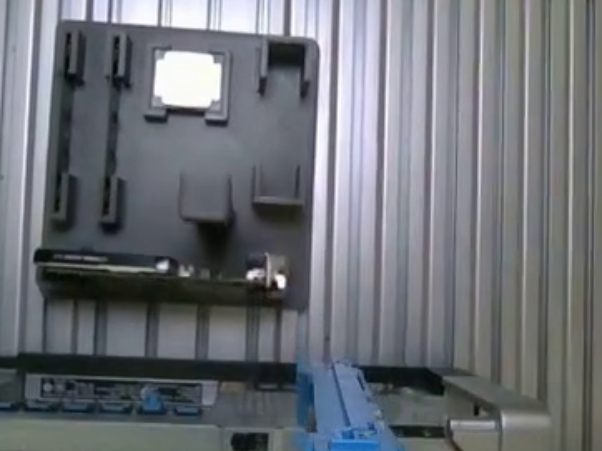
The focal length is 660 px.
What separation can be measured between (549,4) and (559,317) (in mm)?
266

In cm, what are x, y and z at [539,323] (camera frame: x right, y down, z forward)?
(19.7, 8.1, 53.4)

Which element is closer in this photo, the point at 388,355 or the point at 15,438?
the point at 15,438

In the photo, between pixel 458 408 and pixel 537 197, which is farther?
pixel 537 197

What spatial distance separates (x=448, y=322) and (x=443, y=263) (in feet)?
0.155

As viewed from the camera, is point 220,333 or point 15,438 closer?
point 15,438

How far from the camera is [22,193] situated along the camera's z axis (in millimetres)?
502

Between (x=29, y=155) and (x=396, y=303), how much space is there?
31.0 cm

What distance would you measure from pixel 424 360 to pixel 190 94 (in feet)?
0.914

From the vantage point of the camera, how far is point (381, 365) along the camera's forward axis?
0.509 m

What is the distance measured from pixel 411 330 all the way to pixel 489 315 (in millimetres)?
66

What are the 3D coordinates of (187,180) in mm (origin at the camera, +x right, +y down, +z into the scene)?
(-66, -26, 381)

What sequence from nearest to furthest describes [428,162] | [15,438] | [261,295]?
[15,438]
[261,295]
[428,162]

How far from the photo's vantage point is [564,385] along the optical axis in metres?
0.533

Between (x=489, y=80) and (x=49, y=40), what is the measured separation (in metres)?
0.356

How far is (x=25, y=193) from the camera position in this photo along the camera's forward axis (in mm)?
503

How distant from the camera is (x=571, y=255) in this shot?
0.541 m

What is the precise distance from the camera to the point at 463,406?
41.3 centimetres

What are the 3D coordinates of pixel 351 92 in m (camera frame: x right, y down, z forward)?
(0.041, -0.107, 0.536)

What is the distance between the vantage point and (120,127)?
50.8cm

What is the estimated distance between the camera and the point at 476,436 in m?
0.359

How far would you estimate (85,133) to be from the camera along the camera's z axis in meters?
0.505

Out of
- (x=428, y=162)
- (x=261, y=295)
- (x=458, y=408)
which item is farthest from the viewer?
(x=428, y=162)
